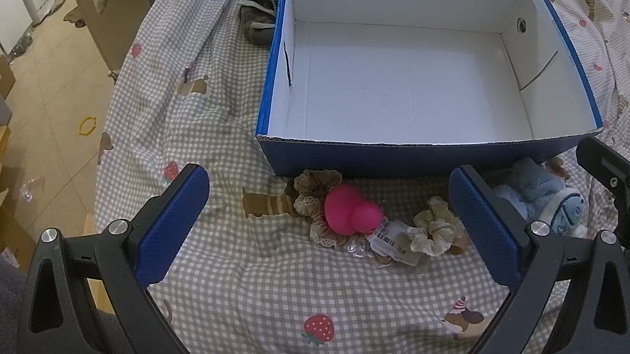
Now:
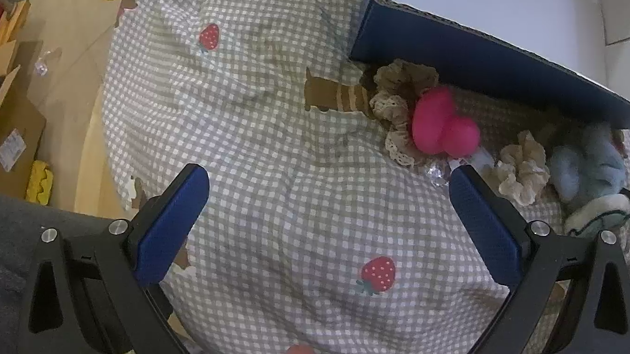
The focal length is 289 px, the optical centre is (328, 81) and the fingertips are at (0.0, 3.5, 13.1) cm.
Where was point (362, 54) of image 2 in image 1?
[284, 171]
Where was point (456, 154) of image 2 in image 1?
[368, 231]
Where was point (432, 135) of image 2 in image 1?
[342, 221]
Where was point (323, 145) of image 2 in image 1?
[263, 241]
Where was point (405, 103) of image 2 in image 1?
[318, 201]
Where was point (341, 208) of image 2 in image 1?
[279, 282]
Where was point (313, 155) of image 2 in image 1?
[257, 249]
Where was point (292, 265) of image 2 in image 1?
[249, 326]
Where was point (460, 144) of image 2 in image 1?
[366, 223]
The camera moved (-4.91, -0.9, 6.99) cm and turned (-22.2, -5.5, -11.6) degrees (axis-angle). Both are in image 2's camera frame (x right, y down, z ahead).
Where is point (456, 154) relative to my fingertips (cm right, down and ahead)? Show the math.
Match in image 1: (368, 231)
Lens distortion: too large to triangulate
Depth by eye ≈ 17.4 cm
Right of the camera ≈ 8.5 cm
Down from the camera ≈ 4.8 cm
From the fingertips = (right, down, depth) - fingertips = (8.5, 4.8, 17.4) - (0.0, 3.5, 13.1) = (8.5, 1.3, 4.3) cm
Between the fingers? no
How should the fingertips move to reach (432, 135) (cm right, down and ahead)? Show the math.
Match in image 1: (342, 221)
Lens distortion: too large to triangulate
Depth by eye ≈ 17.7 cm
Right of the camera ≈ 6.8 cm
Down from the camera ≈ 3.5 cm
From the fingertips = (right, down, depth) - fingertips = (6.8, 3.5, 17.7) - (0.0, 3.5, 13.1) = (6.8, 0.0, 4.6) cm
Between the fingers? no
